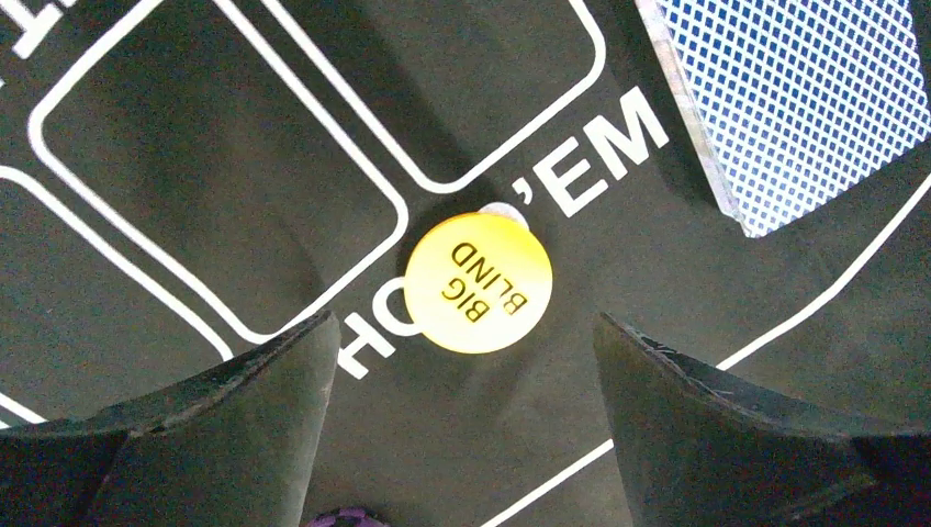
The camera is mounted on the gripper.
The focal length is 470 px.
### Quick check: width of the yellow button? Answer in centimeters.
5.0 cm

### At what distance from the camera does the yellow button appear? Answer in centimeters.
15.7 cm

